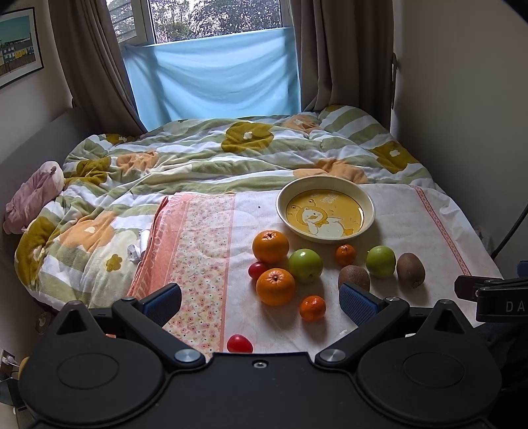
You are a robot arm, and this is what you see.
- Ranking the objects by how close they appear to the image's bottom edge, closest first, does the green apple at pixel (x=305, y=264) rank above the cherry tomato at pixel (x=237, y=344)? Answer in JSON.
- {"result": "no"}
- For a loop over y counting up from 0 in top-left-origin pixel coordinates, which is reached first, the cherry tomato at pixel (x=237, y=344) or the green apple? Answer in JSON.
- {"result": "the green apple"}
